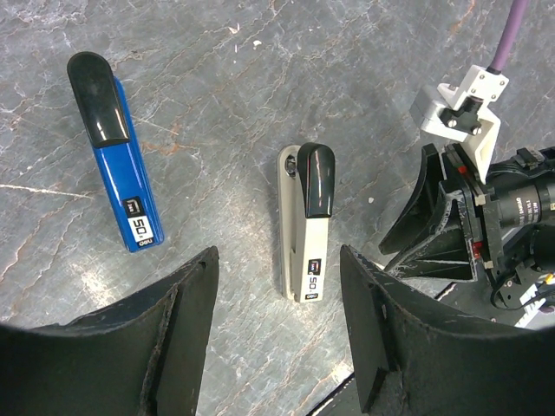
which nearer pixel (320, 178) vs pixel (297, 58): pixel (320, 178)
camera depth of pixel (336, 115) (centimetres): 36.8
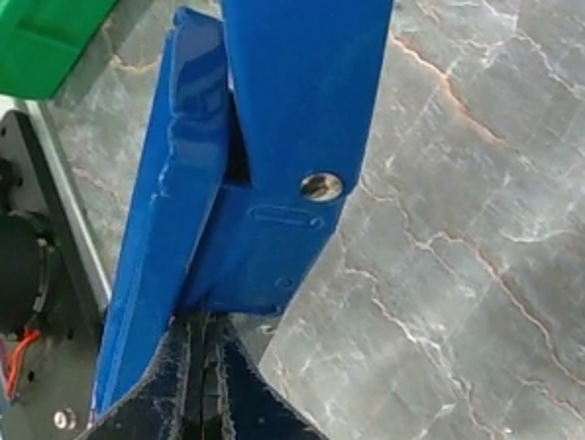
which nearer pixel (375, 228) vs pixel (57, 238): pixel (375, 228)
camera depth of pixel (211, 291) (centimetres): 13.6
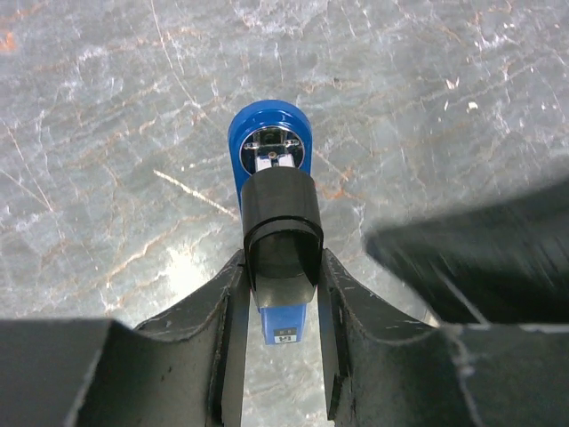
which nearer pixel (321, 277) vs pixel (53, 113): pixel (321, 277)
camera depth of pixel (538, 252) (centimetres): 7.8
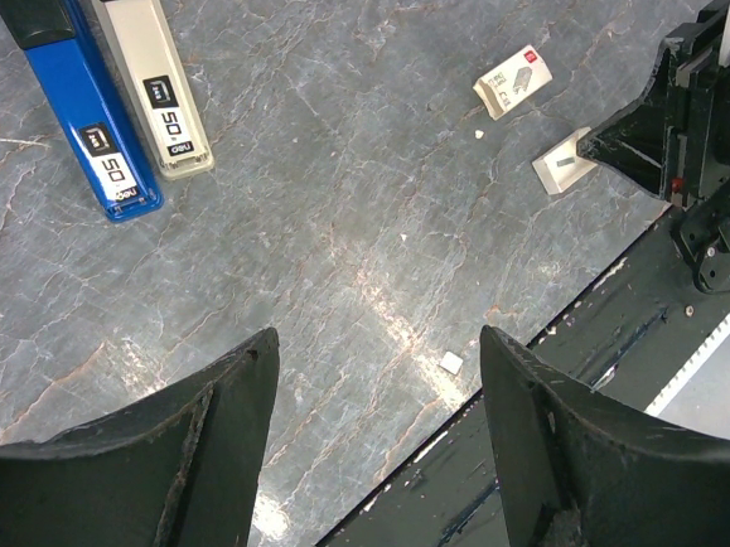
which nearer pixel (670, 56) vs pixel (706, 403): pixel (670, 56)
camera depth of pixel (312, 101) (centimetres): 32.6
